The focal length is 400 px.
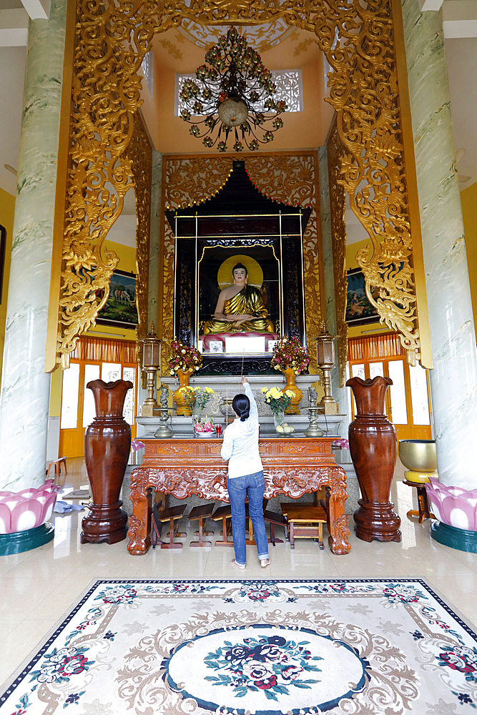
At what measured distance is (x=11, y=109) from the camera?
5285mm

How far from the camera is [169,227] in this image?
691cm

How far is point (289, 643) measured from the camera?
1.96m

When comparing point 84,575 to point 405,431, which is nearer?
point 84,575

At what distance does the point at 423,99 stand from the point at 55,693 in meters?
4.94

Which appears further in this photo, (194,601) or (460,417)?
(460,417)

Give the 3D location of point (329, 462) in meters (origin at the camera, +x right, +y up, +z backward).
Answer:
(0.74, -0.85, -3.27)

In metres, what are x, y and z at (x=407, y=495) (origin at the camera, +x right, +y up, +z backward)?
(2.20, -1.78, -5.21)

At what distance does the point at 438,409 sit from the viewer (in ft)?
11.4

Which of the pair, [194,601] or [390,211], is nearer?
[194,601]

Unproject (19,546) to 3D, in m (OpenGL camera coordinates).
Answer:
(-1.74, -1.51, -3.20)

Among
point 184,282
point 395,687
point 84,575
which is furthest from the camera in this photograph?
point 184,282

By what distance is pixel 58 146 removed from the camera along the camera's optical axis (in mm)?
3725

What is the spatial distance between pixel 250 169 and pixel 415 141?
3786 mm

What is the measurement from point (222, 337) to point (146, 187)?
289 centimetres

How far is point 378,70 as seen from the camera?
3986 millimetres

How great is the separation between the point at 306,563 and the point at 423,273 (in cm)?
264

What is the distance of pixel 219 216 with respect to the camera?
6.22 meters

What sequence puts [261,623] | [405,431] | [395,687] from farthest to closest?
1. [405,431]
2. [261,623]
3. [395,687]

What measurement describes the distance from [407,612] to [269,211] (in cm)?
544

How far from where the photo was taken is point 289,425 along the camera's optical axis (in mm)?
4727

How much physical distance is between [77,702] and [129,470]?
2698mm

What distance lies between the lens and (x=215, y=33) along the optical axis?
20.1ft
